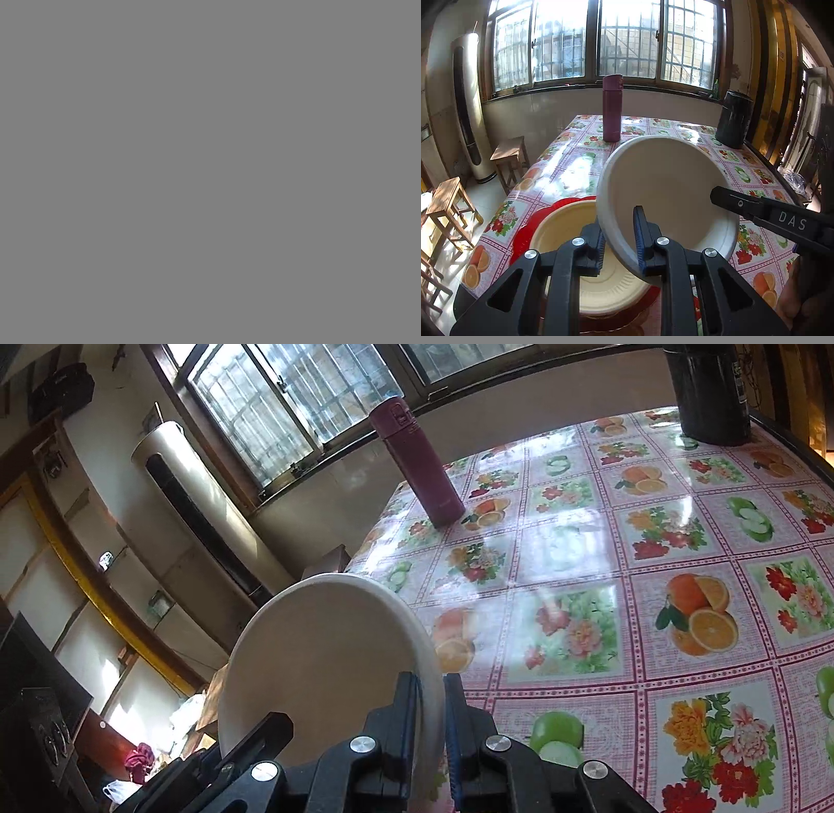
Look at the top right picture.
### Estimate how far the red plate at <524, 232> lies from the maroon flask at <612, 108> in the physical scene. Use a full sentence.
The direct distance between the maroon flask at <612, 108> and the red plate at <524, 232> works out to 0.420m.

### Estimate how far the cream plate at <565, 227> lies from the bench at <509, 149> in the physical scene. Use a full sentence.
The direct distance between the bench at <509, 149> and the cream plate at <565, 227> works out to 1.218m.

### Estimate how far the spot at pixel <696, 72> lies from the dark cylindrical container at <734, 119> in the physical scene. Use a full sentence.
The direct distance between the dark cylindrical container at <734, 119> and the spot at pixel <696, 72> works out to 1.202m.

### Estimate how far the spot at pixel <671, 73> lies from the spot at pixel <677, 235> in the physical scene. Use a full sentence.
The direct distance between the spot at pixel <677, 235> and the spot at pixel <671, 73> works out to 1.679m.

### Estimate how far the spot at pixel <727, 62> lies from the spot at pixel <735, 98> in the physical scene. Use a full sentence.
The direct distance between the spot at pixel <735, 98> and the spot at pixel <727, 62> works out to 1.095m.

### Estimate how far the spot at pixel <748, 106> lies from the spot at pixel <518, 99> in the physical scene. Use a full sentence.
The direct distance between the spot at pixel <518, 99> and the spot at pixel <748, 106> works out to 1.861m.

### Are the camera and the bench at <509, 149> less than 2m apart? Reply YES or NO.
YES

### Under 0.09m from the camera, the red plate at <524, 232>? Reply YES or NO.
NO

